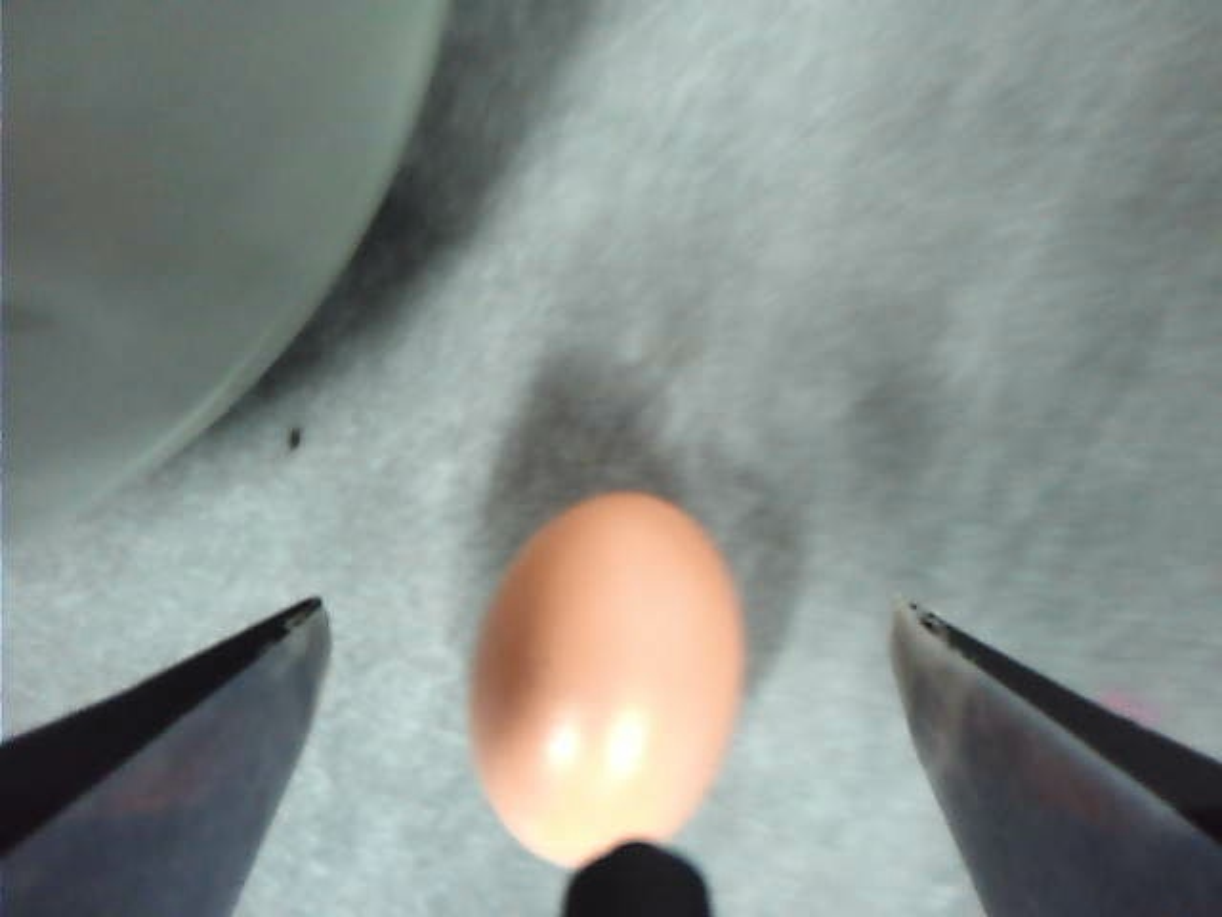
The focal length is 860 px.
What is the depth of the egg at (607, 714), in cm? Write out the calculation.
Actual size ≈ 5.3 cm
Edges: (607, 493), (607, 849)
Size in pixels = 849 − 493 = 356 px
Depth = focal length × actual size ÷ size in pixels = 860 × 5.3 ÷ 356 = 12.8 cm
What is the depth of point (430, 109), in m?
0.164
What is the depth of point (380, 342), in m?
0.166
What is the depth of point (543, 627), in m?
0.127
